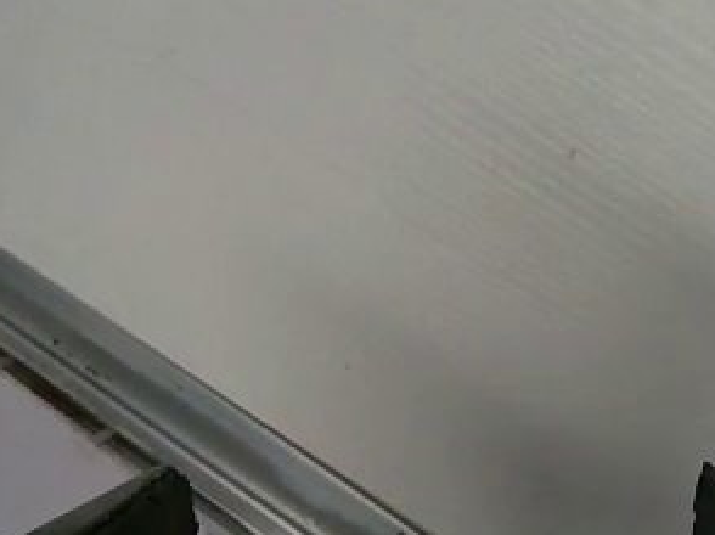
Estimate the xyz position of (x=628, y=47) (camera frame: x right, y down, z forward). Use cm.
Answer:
(7.4, -6.0, 26.0)

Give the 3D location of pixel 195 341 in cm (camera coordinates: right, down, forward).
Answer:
(-5.5, 2.6, 33.9)

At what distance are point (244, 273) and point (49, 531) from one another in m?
0.21

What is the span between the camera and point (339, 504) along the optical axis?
349 millimetres

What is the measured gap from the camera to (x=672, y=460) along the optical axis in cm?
27.6

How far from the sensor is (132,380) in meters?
0.38

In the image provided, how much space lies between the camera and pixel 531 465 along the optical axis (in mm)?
295

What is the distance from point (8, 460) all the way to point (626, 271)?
0.25 meters

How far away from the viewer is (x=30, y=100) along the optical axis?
0.35 m

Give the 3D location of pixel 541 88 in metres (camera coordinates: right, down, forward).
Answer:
(0.052, -0.050, 0.272)

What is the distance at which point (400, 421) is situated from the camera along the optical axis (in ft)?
1.02

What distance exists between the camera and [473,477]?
0.30 metres

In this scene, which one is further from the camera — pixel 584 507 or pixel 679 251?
pixel 584 507

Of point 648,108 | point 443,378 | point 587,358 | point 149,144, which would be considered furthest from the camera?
point 149,144

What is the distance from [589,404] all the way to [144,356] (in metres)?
0.17

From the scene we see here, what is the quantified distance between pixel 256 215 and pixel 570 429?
0.12m

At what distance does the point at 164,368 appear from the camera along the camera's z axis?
1.201ft

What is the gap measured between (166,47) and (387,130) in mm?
79

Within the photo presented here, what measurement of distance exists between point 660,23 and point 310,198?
4.66 inches

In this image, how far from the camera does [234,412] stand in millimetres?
358

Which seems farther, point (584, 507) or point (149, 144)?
point (149, 144)

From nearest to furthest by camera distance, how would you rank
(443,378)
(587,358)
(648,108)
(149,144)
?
(648,108) < (587,358) < (443,378) < (149,144)

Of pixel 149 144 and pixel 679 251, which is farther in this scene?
pixel 149 144
